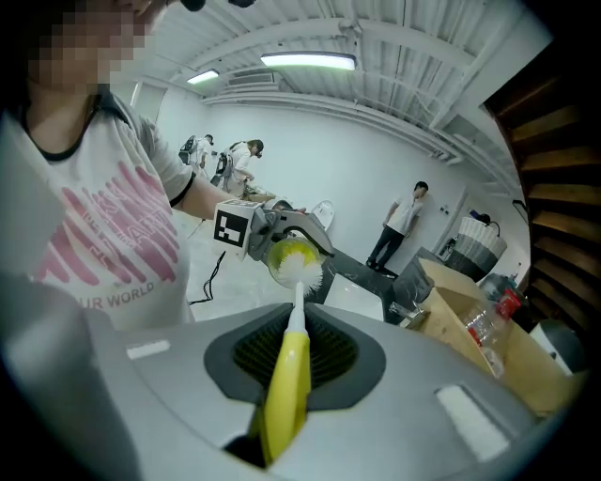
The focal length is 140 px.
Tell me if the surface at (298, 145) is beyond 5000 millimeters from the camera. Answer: Nope
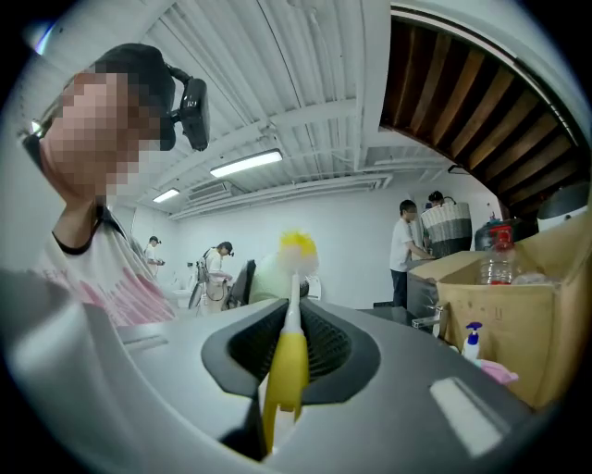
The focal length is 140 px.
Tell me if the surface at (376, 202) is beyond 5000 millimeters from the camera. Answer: Nope
